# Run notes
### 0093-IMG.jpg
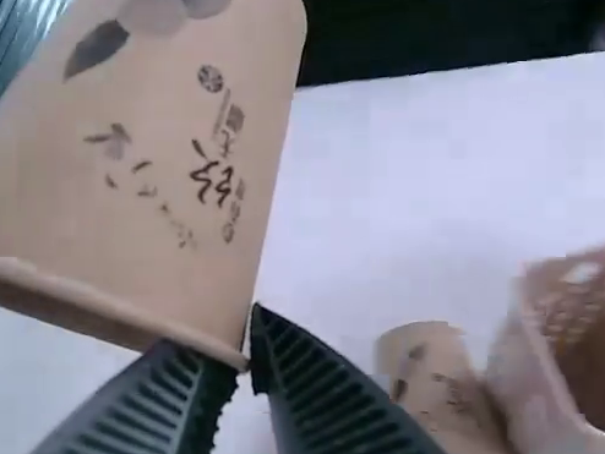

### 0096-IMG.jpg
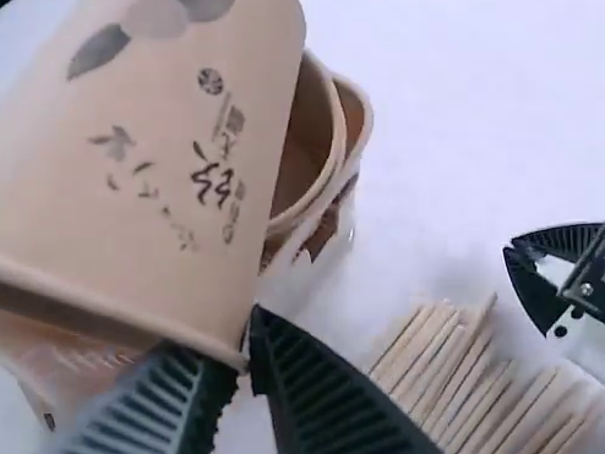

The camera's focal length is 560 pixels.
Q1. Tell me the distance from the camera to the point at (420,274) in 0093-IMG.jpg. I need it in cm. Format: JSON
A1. {"answer_cm": 38.8}

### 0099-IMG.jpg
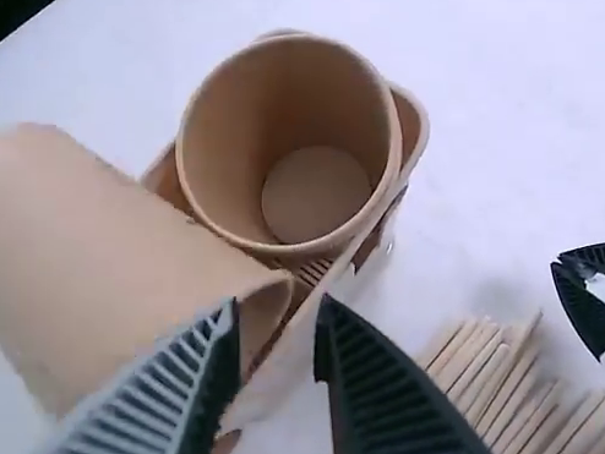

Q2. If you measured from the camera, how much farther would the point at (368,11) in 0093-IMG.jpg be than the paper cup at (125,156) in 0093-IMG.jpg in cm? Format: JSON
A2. {"answer_cm": 44.5}

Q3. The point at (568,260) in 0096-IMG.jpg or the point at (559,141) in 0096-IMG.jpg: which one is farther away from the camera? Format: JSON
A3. {"answer": "point at (559,141) in 0096-IMG.jpg"}

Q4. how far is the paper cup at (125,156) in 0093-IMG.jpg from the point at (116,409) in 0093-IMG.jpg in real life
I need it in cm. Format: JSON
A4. {"answer_cm": 5.4}

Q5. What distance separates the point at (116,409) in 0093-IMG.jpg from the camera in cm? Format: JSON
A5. {"answer_cm": 10.4}

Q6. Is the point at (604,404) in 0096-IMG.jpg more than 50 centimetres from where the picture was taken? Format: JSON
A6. {"answer": false}

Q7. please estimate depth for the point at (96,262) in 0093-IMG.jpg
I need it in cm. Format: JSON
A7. {"answer_cm": 11.2}

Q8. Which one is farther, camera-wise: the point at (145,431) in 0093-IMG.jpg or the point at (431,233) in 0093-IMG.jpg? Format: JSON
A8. {"answer": "point at (431,233) in 0093-IMG.jpg"}

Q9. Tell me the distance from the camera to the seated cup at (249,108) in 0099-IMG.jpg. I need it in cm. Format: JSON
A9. {"answer_cm": 21.5}

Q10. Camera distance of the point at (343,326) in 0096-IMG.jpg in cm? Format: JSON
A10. {"answer_cm": 32.2}

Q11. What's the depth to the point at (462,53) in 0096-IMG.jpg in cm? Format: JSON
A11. {"answer_cm": 35.3}

